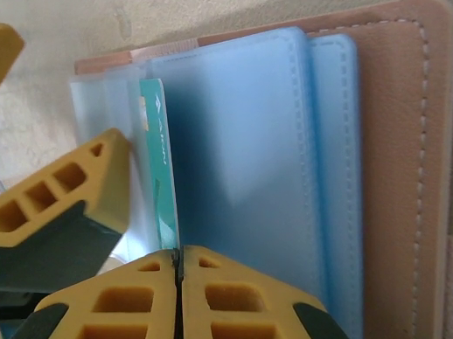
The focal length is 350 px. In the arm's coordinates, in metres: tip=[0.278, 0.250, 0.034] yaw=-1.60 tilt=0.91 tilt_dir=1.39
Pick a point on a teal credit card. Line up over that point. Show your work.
Teal credit card: pixel (158, 168)
Spot straight below the gripper: (218, 243)
Gap right in the image ≈ -0.011 m
Gap up in the image ≈ 0.025 m
Image right, in the arm's axes = (cos(yaw), sin(yaw)) = (cos(-1.60), sin(-1.60)) = (-0.029, -1.000)
Image up, in the arm's axes = (-sin(yaw), cos(yaw)) = (1.000, -0.029)
Move = gap right × image right + gap up × image up = -0.011 × (-0.029, -1.000) + 0.025 × (1.000, -0.029) = (0.025, 0.010) m
Goal = tip + move = (0.278, 0.250) + (0.025, 0.010) = (0.303, 0.260) m
Distance to move = √(0.025² + 0.010²) = 0.027 m
Lined up before moving (within 0.02 m)? 0.027 ≥ 0.02, so no
